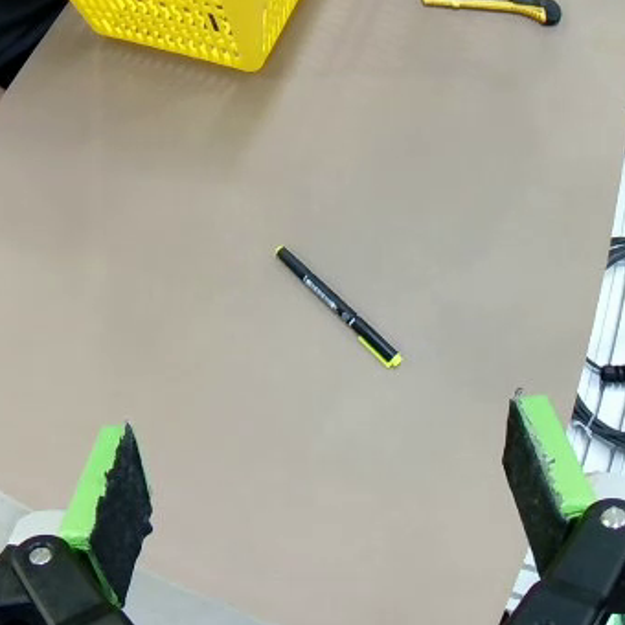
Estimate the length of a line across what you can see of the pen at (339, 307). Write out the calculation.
Real size: about 13.4 cm
Edges: (278, 246), (397, 365)
Size in the image = sqrt((397 - 278)^2 + (365 - 246)^2) = 168 px
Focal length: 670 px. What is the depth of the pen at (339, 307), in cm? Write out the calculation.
Distance = focal length * real size / size in the image = 670 * 13.4 / 168 = 53.4 cm
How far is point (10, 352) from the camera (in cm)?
52.4
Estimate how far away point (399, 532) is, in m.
0.44
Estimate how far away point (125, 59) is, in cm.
64.2
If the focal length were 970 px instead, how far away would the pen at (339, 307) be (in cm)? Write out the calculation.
Distance = focal length * real size / size in the image = 970 * 13.4 / 168 = 77.4 cm
